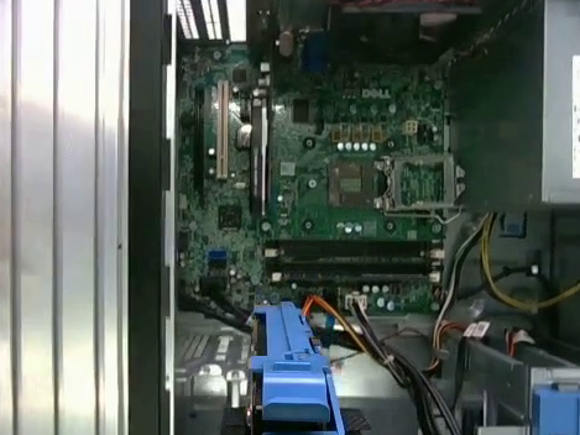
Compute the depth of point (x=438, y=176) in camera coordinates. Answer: about 46.1 cm
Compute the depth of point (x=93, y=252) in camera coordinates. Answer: about 45.3 cm
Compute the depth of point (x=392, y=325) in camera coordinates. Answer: about 46.0 cm
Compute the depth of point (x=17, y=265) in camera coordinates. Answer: about 44.9 cm
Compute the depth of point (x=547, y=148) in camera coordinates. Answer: about 32.3 cm
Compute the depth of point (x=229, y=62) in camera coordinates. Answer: about 45.0 cm
